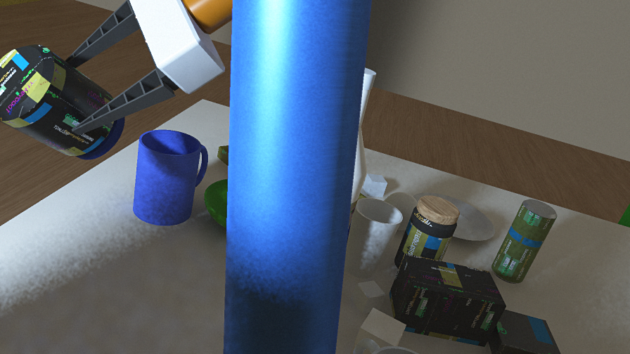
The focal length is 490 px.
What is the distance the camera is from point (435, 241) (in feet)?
2.300

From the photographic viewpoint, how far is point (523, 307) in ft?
2.443

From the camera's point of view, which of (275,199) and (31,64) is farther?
(31,64)

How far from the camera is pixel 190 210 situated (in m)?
0.740

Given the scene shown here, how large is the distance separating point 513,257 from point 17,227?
0.714 metres

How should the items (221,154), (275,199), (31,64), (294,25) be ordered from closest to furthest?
(294,25)
(275,199)
(31,64)
(221,154)

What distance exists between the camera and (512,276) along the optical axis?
0.786 m

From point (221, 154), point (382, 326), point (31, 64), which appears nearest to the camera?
point (31, 64)

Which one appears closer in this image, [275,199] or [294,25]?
[294,25]

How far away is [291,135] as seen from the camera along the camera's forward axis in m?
0.216

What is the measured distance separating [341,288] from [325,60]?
124 mm

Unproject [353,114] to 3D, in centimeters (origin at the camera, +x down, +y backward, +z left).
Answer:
(-2.9, -23.0, -1.8)

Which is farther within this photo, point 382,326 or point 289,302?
point 382,326

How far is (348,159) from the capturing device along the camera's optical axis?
0.236 m

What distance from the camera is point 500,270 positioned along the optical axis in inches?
31.25

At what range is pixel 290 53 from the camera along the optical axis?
0.206 meters

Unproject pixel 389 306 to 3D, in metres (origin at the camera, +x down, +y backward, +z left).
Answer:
(0.177, -0.670, -0.102)

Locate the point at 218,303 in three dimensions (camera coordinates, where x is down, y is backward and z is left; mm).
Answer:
(154, -597, 118)

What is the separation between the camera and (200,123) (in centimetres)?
107.1

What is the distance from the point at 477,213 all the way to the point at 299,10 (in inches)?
33.32

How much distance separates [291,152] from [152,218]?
21.14 inches

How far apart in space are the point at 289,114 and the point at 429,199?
54.6 cm

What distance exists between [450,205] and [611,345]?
1.008 feet
